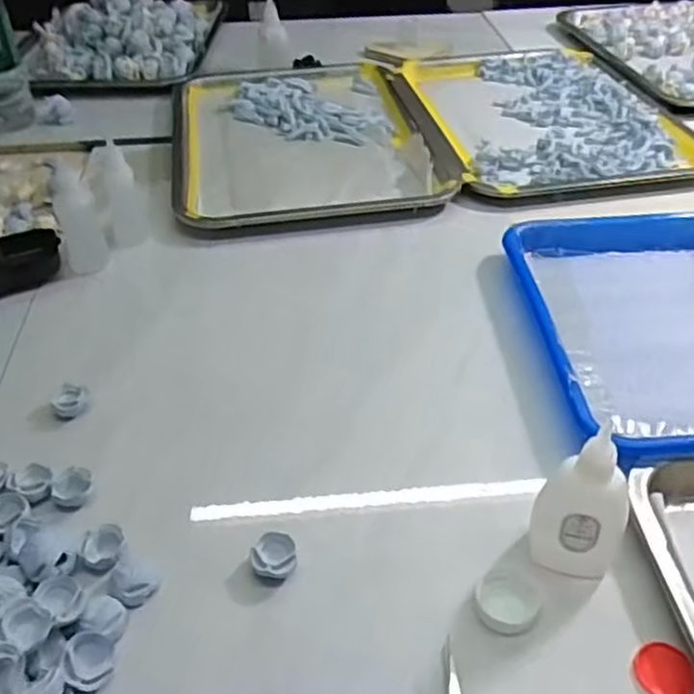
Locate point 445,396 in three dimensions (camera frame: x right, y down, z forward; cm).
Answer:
(6.5, 3.2, 46.0)

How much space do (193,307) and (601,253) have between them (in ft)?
1.07

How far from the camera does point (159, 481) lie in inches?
15.58

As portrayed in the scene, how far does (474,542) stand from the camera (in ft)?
1.21

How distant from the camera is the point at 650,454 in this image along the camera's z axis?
1.275 feet

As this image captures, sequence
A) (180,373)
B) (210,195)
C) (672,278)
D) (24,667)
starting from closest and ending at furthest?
1. (24,667)
2. (180,373)
3. (672,278)
4. (210,195)

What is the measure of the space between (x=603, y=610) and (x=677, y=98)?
2.139 feet

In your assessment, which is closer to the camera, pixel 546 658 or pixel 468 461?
pixel 546 658

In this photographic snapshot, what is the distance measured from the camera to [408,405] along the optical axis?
45.6cm

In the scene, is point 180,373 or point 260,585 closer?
point 260,585

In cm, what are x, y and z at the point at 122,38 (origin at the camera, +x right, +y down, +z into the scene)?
(-28.1, -38.6, 87.8)

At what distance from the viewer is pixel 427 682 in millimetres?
318

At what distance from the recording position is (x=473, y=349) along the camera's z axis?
49.4 cm

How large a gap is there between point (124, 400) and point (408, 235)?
0.28 meters

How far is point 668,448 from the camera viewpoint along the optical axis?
0.39m

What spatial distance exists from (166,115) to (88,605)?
2.096 feet

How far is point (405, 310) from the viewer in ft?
1.75

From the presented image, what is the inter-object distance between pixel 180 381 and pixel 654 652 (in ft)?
1.02

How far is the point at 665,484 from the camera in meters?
0.38

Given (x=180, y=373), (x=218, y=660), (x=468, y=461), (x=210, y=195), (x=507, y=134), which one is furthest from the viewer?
(x=507, y=134)

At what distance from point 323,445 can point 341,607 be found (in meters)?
0.11

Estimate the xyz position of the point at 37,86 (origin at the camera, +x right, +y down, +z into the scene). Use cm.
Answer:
(-35.2, -29.6, 79.9)

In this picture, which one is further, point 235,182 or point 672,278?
point 235,182
